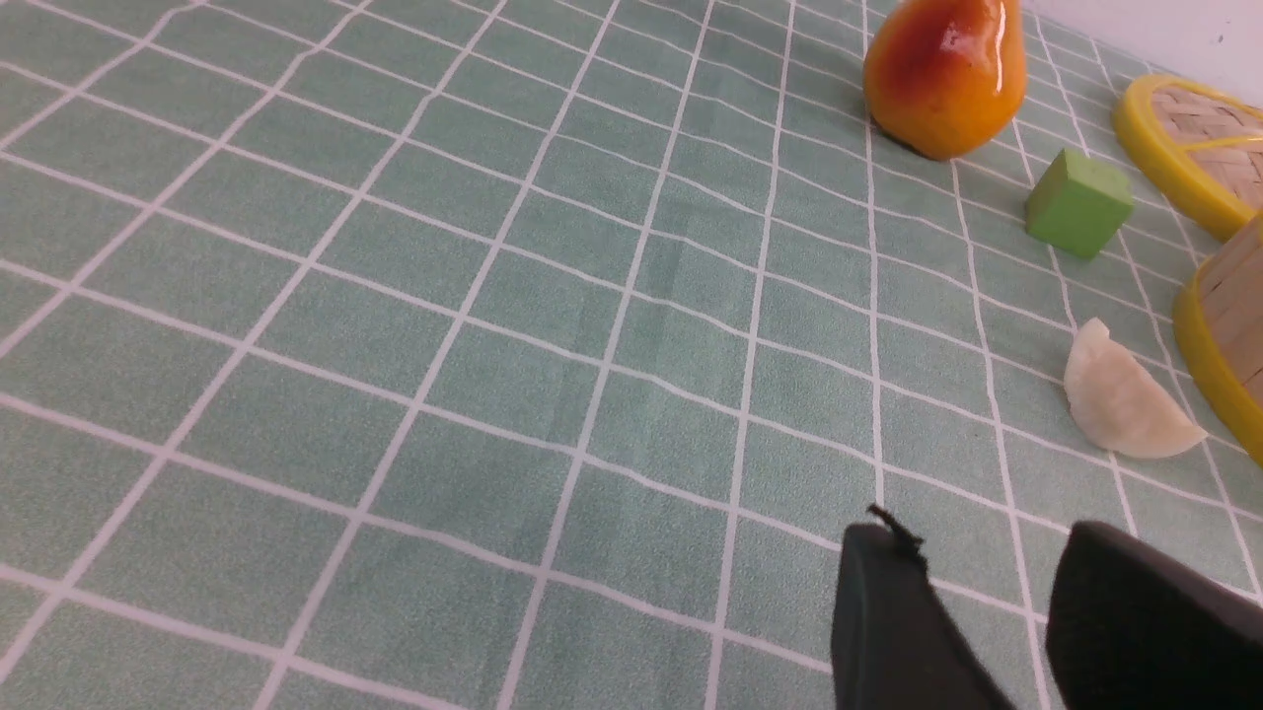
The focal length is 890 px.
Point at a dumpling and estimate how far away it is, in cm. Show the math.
Pixel: (1129, 417)
Opposite edges: (1070, 354), (1167, 457)
Apparent size = √((1167 - 1070)² + (457 - 354)²) = 141 px
Actual size ≈ 5.4 cm
Depth = focal length · actual size / apparent size = 890 · 5.4 / 141 = 34.1 cm
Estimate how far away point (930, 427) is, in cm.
31.9
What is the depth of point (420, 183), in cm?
32.0
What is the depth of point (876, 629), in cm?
9.2
